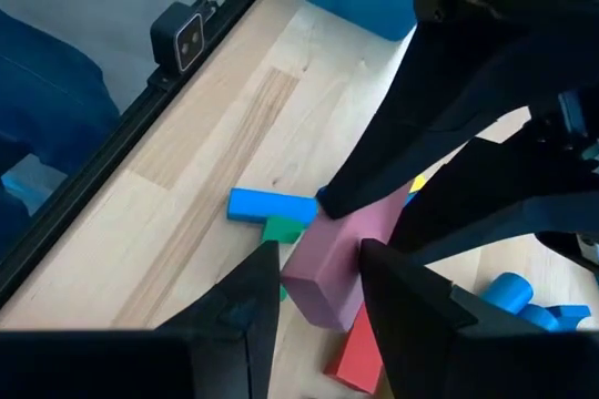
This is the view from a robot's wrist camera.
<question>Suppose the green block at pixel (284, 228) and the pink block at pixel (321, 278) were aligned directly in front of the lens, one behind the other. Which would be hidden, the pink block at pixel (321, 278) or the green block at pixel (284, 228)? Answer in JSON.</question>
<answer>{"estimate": "the green block"}</answer>
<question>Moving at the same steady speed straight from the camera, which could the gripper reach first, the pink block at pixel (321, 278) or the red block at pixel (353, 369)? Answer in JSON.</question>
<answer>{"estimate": "the pink block"}</answer>
